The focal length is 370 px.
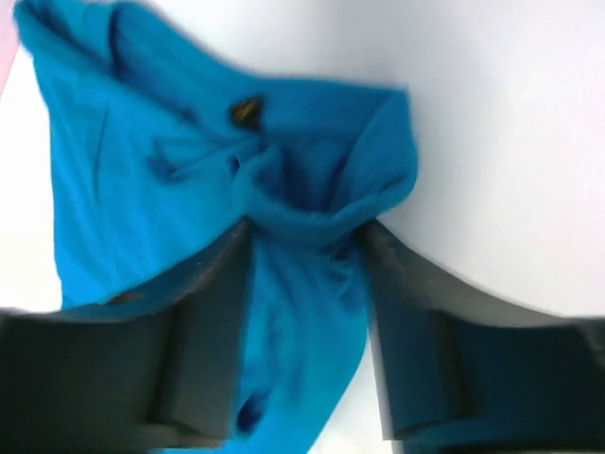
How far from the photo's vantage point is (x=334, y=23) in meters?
0.15

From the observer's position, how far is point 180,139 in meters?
0.17

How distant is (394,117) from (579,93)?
66mm

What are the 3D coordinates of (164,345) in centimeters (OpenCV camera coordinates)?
(-2.7, 2.2, 6.8)

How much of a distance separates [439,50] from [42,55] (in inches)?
7.08

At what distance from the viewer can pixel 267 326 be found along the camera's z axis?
0.588ft

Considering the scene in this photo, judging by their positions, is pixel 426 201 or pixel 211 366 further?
pixel 426 201

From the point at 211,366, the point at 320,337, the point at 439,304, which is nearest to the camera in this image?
the point at 439,304

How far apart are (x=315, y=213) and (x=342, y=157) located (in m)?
0.03

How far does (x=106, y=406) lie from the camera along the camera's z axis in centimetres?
5.4

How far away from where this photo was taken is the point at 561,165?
0.448 feet

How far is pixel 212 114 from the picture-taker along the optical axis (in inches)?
6.41

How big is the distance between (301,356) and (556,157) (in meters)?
0.14

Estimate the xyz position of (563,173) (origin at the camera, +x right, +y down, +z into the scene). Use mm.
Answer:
(96, -21, 137)

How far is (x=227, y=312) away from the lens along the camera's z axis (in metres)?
0.11

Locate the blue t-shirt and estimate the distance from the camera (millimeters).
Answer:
(160, 162), 178 millimeters

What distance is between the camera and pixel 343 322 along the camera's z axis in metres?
0.17

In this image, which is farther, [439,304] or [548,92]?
[548,92]
